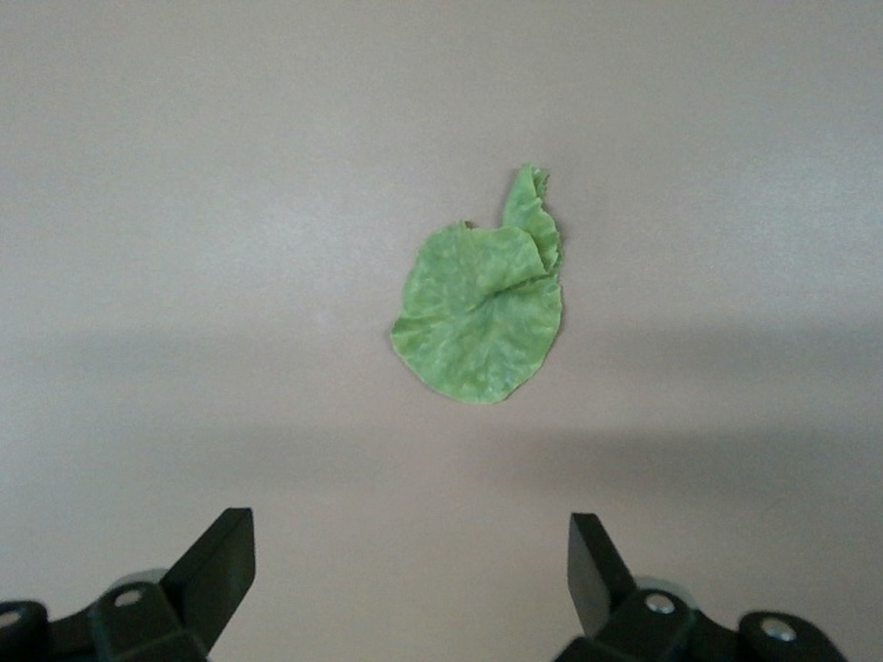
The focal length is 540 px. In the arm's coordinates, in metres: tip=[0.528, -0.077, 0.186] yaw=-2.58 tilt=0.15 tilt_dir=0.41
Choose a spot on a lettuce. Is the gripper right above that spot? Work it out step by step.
Lettuce: pixel (479, 315)
Where the gripper would land: (474, 411)
Error right in the image ≈ 0.004 m
Error up in the image ≈ 0.063 m
Image right, in the arm's axes = (cos(yaw), sin(yaw)) = (cos(-2.58), sin(-2.58)) = (-0.846, -0.533)
Image up, in the arm's axes = (-sin(yaw), cos(yaw)) = (0.533, -0.846)
Move = error right × image right + error up × image up = 0.004 × (-0.846, -0.533) + 0.063 × (0.533, -0.846) = (0.030, -0.055) m
Goal = tip + move = (0.528, -0.077) + (0.030, -0.055) = (0.558, -0.132) m
Distance to move = √(0.030² + (-0.055)²) = 0.063 m
Lined up (within 0.02 m)? 0.063 ≥ 0.02, so no
